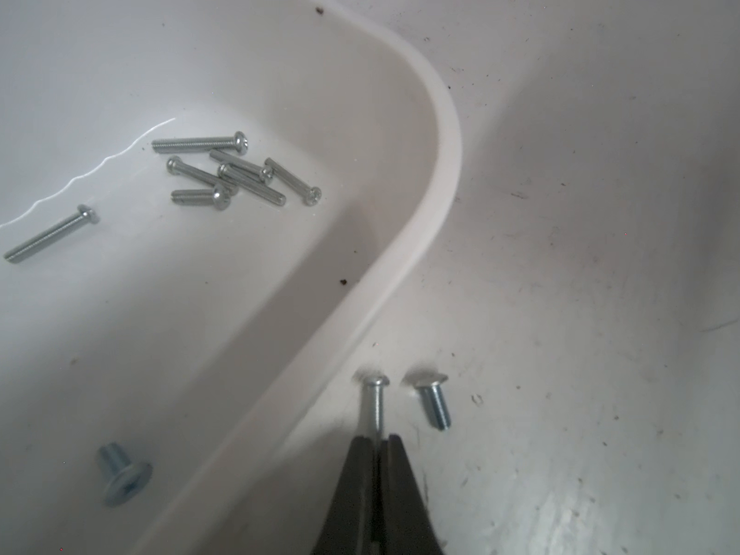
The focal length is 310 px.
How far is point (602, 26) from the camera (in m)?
0.205
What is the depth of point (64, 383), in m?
0.103
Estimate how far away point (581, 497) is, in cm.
9.6
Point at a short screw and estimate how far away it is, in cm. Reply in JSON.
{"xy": [430, 382], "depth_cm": 10.6}
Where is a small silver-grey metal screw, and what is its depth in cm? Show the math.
Pixel: (128, 477)
Endpoints: (104, 476), (152, 467)
Apparent size = √((152 - 104)² + (476 - 467)²) = 49 px
Actual size ≈ 1.4 cm
Distance from the camera = focal length · actual size / apparent size = 310 · 1.4 / 49 = 8.9 cm
